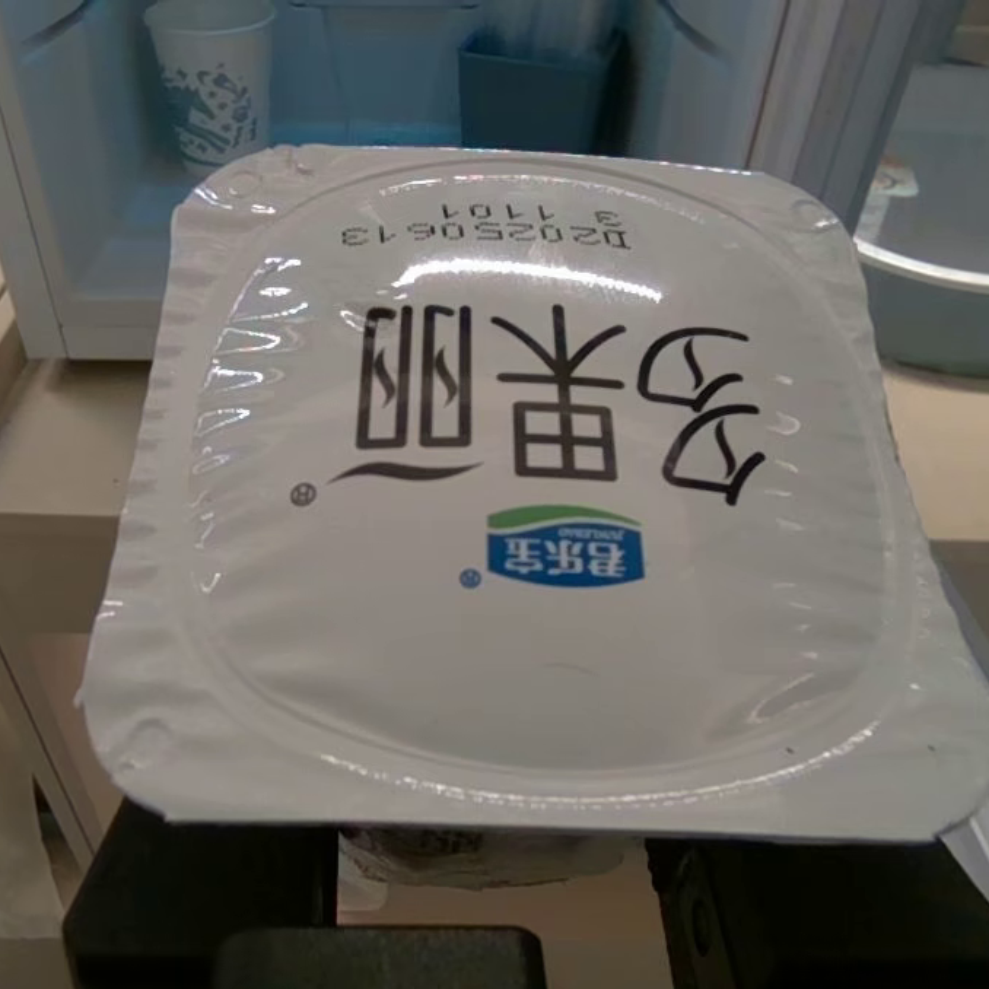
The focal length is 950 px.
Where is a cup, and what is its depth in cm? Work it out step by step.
Position in the image: (225, 70)
Opposite edges: (162, 87), (269, 87)
Span in the image = 269 - 162 = 107 px
Real span ≈ 6.0 cm
Distance = focal length * real span / span in the image = 950 * 6.0 / 107 = 53.3 cm
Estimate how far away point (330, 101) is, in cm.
61.2
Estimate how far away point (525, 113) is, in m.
0.535
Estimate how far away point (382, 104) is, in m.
0.614
